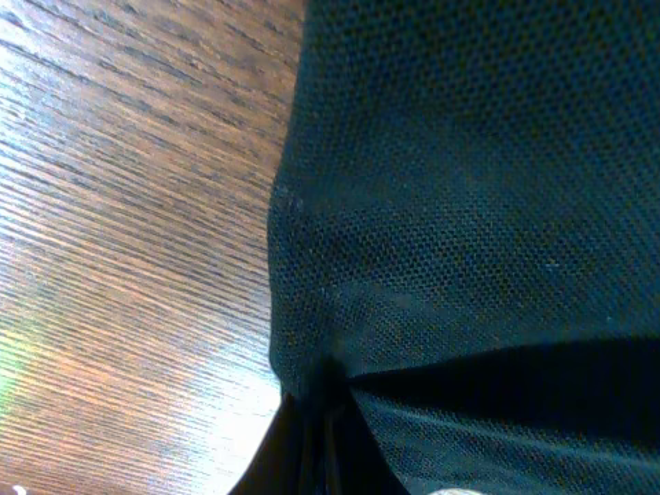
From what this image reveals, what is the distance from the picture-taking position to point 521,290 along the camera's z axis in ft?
0.250

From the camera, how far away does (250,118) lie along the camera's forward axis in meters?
0.063

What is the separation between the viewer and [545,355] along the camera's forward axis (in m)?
0.092

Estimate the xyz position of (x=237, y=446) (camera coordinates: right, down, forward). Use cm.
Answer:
(-2.3, 4.9, 11.0)

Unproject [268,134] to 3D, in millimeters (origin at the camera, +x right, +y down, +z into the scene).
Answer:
(-9, -16, 64)

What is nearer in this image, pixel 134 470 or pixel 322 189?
pixel 322 189

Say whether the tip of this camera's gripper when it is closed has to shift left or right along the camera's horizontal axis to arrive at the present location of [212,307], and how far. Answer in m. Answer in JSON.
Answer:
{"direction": "left", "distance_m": 0.020}

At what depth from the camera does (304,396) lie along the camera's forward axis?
8.4 centimetres

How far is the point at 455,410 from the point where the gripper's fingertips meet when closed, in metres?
0.029

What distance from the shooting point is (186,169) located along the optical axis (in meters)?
0.067

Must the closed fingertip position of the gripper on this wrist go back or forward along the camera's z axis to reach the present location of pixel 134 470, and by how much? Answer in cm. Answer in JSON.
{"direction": "forward", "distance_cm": 2.1}

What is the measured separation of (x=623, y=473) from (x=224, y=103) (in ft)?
0.395

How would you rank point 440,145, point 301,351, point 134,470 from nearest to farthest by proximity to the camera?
point 440,145, point 301,351, point 134,470

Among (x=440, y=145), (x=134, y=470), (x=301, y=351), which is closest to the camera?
(x=440, y=145)

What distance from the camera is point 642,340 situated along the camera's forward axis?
0.087 m

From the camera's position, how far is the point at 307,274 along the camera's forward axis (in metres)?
0.074

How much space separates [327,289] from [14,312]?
0.060 meters

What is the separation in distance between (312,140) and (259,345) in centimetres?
4.6

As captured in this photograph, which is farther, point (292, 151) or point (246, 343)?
point (246, 343)

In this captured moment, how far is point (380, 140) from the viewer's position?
6.2 cm

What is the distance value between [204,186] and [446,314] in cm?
4.7

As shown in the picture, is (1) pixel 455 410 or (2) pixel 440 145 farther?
(1) pixel 455 410

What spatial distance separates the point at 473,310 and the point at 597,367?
0.115ft

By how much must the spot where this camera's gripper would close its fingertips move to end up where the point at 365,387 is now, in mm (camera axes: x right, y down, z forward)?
(10, -4, 0)

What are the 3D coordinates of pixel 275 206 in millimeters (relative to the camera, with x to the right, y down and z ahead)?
(-8, -6, 69)

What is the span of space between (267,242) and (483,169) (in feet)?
0.116

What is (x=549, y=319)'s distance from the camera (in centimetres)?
8.1
